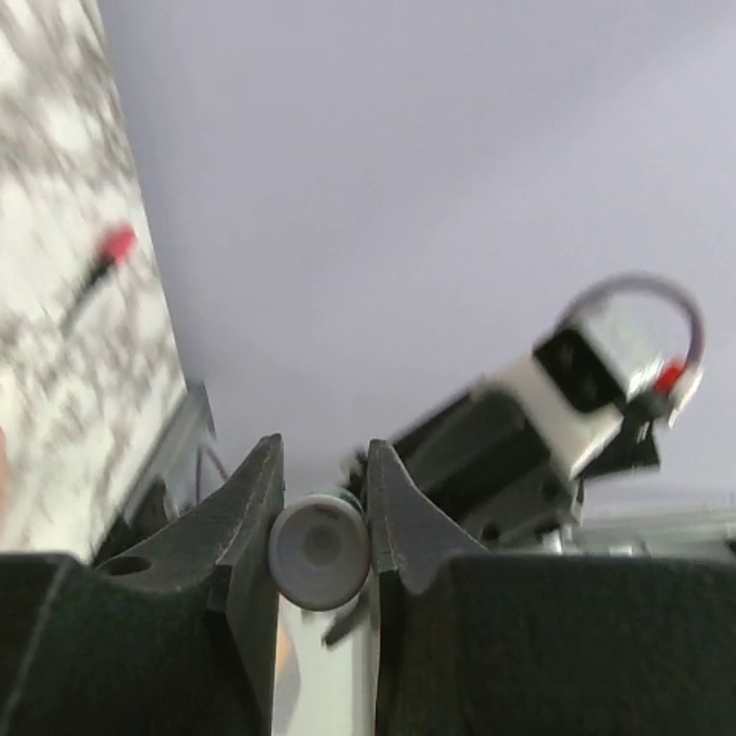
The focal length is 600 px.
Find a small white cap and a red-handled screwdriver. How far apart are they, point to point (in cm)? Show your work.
Small white cap: at (321, 537), depth ~ 11.0 cm
Red-handled screwdriver: at (115, 249), depth ~ 57.7 cm
Difference across the image ~ 27.0 cm
Depth difference = 57.7 - 11.0 = 46.7 cm
Distance = sqrt(difference across the image**2 + depth difference**2) = sqrt(27.0**2 + 46.7**2) = 53.9 cm
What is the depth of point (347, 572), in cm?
11.0
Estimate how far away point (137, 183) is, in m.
0.687
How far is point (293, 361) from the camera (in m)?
0.825
